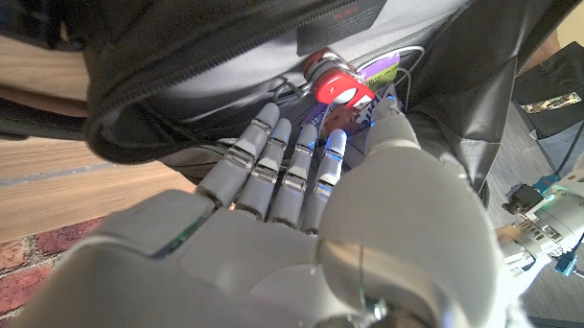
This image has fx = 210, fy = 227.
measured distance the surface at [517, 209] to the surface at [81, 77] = 20.7 in
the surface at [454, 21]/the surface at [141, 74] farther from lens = the surface at [454, 21]
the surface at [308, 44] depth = 5.7 in
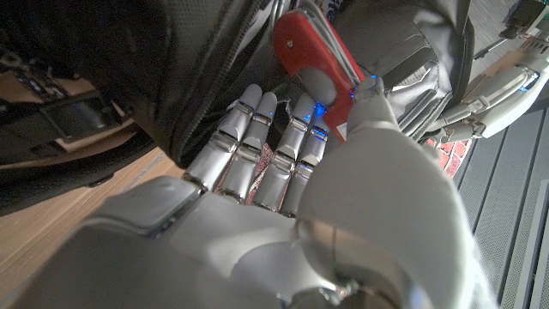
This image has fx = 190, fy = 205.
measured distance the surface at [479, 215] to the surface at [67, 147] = 86.6 in
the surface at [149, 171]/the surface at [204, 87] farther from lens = the surface at [149, 171]
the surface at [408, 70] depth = 8.0 in
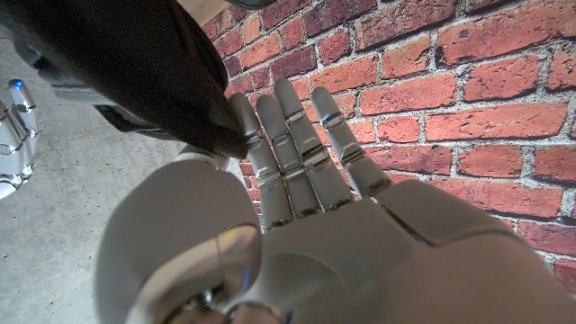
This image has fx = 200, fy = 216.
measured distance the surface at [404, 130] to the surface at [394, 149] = 2.0 in
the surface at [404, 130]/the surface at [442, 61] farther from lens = the surface at [404, 130]
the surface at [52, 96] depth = 24.5 in
